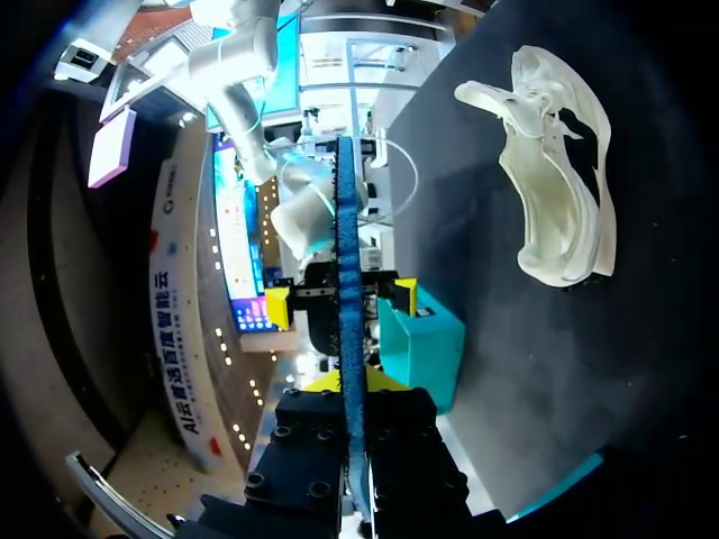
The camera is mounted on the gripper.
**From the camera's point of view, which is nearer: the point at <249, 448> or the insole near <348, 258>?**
The insole near <348, 258> sits closer.

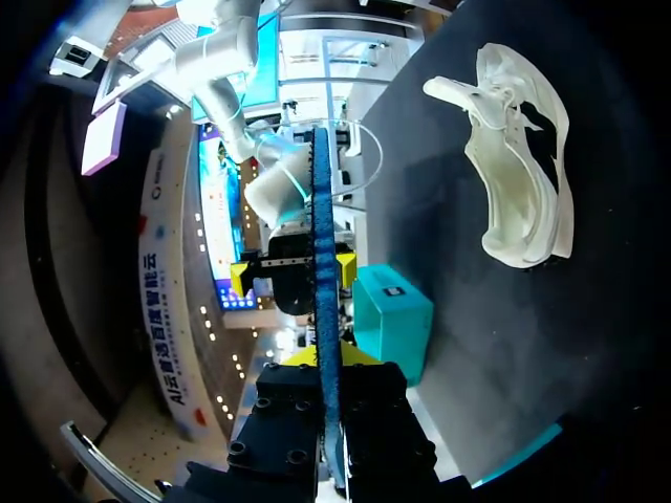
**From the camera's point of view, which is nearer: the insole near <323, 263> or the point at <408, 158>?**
The insole near <323, 263> sits closer.

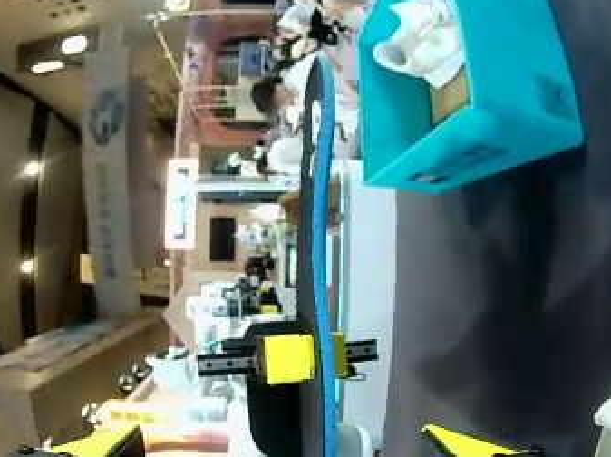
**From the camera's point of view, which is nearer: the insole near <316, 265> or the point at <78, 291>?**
The insole near <316, 265> sits closer.

